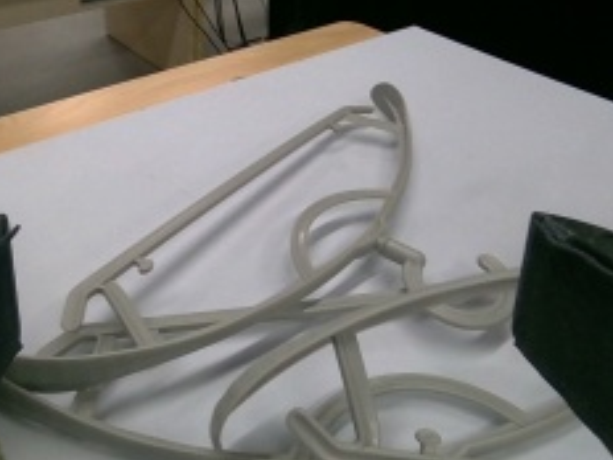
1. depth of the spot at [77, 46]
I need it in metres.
1.982 metres.
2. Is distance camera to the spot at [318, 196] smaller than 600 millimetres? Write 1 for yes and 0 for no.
1
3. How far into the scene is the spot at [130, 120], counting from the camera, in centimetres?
Around 48.4 centimetres.
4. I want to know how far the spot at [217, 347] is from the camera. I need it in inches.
12.3 inches.
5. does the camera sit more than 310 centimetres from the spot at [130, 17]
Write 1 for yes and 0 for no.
0
